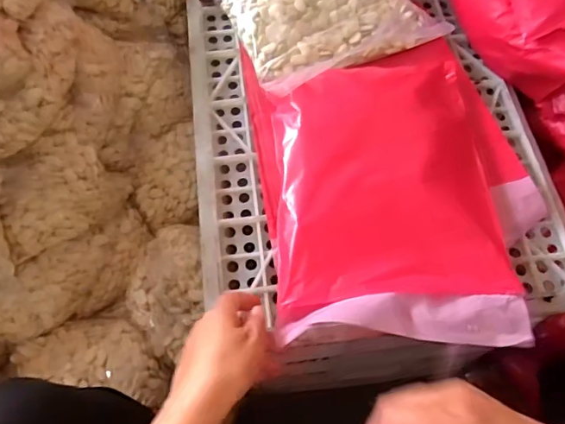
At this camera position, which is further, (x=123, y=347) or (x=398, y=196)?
(x=123, y=347)

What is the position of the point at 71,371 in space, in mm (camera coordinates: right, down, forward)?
(-249, 188, 597)

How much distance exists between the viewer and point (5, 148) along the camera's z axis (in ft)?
1.878

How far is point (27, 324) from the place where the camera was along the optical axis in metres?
0.612

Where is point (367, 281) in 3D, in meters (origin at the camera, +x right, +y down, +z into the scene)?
(0.078, 0.064, 0.466)

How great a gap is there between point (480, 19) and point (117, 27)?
0.500m

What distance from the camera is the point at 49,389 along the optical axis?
39.1 cm

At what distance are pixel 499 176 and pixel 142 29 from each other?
54.2cm

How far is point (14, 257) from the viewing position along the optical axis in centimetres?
61.6

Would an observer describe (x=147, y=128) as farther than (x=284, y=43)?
Yes

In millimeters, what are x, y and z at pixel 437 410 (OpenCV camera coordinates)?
(94, 121, 305)

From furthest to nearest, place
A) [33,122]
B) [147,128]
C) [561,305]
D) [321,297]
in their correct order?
[147,128]
[33,122]
[561,305]
[321,297]

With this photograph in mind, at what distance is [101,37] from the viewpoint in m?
0.684

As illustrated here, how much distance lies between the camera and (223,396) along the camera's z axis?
1.157 feet

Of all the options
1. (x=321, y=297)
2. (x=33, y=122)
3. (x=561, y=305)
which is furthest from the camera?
(x=33, y=122)

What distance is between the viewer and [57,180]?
60.9 centimetres

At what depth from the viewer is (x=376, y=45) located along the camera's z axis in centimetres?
62.6

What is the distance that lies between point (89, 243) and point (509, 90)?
0.570 m

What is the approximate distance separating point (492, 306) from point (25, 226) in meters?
0.527

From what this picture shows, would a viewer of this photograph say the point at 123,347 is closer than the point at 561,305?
No

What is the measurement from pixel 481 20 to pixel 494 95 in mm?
95

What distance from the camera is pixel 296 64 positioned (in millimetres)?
606

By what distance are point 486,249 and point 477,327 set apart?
82 mm
